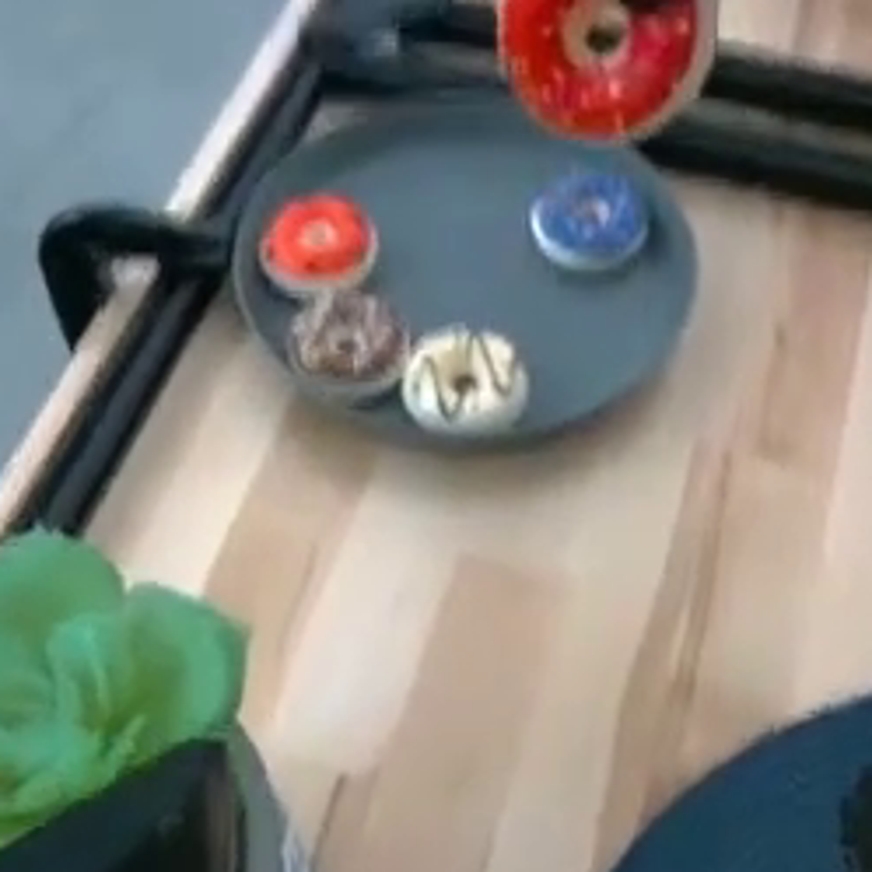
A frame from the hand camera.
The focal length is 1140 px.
Someone sharing the camera's viewpoint is told to glance toward the small red-frosted donut located at column 604, row 64. With 12 o'clock straight ahead, should they glance nearer 9 o'clock or 3 o'clock? Answer in JSON.
Answer:
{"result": "3 o'clock"}
If the camera had to face away from the small red-frosted donut located at column 604, row 64, which way would it rotate, left or right? Answer in JSON.
Answer:
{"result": "left"}
